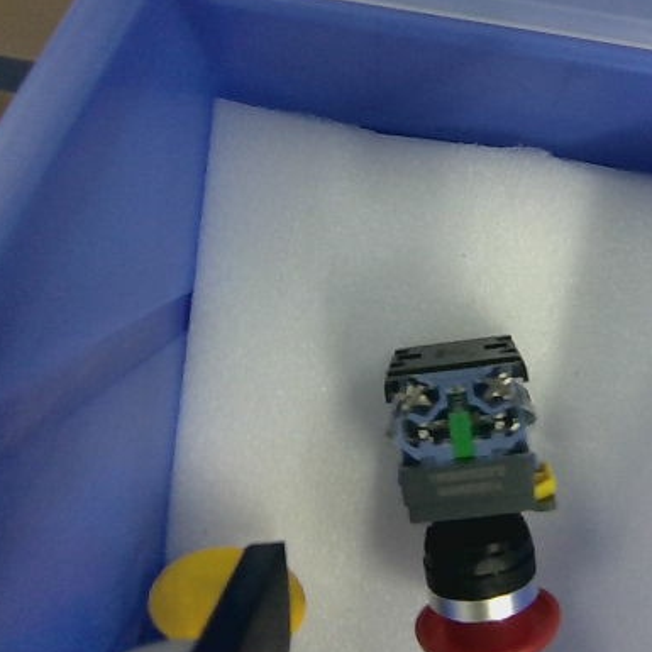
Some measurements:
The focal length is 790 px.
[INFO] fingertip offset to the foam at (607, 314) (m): 0.033 to the right; 0.043 up; 0.058 forward
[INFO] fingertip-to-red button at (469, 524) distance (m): 0.031
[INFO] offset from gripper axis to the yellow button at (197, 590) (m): 0.072 to the left; 0.021 down
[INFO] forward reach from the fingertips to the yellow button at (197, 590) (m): 0.030
